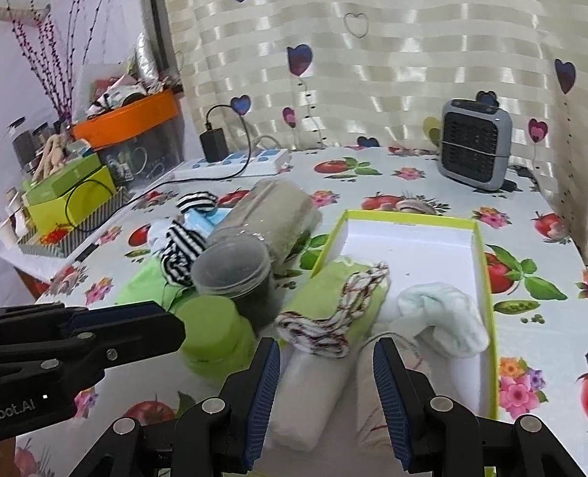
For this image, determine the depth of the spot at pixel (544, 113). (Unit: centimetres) 40.1
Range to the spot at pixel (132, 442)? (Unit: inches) 2.2
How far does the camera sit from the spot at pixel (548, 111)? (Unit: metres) 0.392
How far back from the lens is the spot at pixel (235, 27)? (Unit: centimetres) 52.8
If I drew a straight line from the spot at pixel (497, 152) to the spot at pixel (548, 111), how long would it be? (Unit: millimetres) 226
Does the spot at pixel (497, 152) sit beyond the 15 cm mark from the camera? Yes
